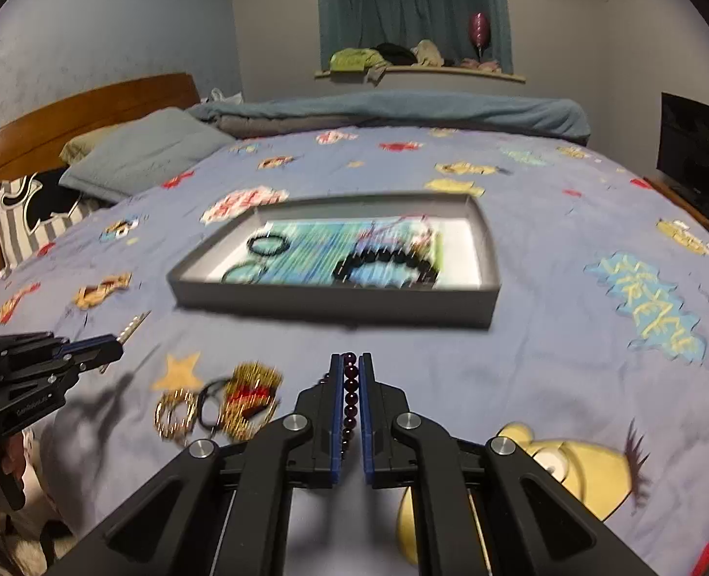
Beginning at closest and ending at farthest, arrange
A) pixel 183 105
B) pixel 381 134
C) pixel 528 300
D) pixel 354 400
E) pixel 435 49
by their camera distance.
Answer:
pixel 354 400
pixel 528 300
pixel 381 134
pixel 183 105
pixel 435 49

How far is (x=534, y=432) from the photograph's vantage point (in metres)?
0.129

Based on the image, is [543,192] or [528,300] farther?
[543,192]

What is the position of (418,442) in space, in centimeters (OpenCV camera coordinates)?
(1.5, 3.7, 6.3)

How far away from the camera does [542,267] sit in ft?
0.813

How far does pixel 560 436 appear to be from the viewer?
0.399ft

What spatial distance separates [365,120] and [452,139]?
0.432 m

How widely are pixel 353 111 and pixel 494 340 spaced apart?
1.156 m

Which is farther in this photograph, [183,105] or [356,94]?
[183,105]

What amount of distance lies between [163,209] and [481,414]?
67.3 centimetres

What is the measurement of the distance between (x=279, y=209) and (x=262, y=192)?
0.573 feet

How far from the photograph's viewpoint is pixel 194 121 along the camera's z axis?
105.5 cm

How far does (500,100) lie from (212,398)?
1.326m

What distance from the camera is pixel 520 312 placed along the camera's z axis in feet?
0.667

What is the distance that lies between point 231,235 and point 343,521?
0.340 m

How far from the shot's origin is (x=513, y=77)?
1590 millimetres

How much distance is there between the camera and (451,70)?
1.729 metres

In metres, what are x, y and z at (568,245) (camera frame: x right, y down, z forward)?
(0.243, -0.049, 0.275)

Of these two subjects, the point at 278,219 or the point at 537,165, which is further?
the point at 537,165

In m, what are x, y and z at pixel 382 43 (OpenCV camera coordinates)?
(0.262, -2.211, 2.027)

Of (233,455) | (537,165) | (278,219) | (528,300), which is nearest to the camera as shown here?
(233,455)

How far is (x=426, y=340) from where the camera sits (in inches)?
7.61

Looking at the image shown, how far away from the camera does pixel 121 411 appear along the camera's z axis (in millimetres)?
170
